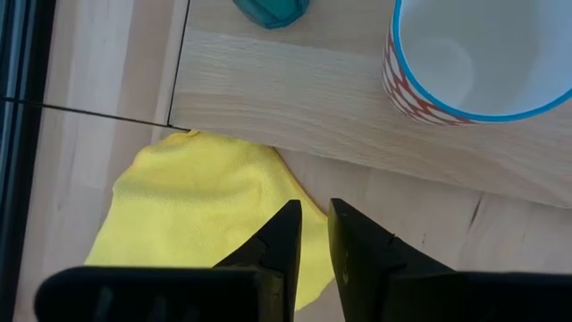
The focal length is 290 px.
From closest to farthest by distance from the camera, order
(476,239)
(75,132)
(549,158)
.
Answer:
(549,158), (476,239), (75,132)

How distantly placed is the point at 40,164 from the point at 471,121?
43.0 cm

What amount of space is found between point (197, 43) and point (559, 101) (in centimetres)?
24.8

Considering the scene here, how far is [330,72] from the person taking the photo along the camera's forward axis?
237mm

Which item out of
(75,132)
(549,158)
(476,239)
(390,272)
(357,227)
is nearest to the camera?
(390,272)

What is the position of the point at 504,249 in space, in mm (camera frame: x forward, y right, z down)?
(260, 196, 78)

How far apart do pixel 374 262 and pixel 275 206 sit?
22.2 centimetres

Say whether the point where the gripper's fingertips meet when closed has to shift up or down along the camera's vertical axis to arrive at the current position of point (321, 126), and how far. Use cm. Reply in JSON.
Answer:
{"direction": "up", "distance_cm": 5.0}

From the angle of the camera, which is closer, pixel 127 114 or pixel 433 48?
pixel 433 48

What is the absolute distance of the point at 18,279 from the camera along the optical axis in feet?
1.15

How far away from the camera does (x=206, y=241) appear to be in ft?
0.95

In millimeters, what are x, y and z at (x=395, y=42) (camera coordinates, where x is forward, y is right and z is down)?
(128, 47, -54)

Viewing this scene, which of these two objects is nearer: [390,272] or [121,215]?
[390,272]

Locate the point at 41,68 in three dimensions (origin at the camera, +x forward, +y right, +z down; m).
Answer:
(0.327, -0.282, -0.109)

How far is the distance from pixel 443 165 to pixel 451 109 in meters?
0.12

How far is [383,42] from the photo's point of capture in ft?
0.75

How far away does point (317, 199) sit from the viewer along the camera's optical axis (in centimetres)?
28.7

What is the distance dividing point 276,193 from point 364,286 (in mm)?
214

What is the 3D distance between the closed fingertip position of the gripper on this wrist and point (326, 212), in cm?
18.1

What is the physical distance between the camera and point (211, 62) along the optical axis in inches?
9.95

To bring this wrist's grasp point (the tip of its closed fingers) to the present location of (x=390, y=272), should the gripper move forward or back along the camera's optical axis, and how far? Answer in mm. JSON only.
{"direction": "back", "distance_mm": 52}

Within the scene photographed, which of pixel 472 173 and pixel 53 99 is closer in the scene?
pixel 472 173

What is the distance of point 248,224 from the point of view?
11.27 inches

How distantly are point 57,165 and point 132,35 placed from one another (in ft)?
0.58

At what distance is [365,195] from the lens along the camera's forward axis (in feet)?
0.92

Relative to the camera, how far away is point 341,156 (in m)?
0.24

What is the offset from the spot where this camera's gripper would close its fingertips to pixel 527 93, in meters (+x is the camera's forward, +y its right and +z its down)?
(0.025, 0.102, -0.052)
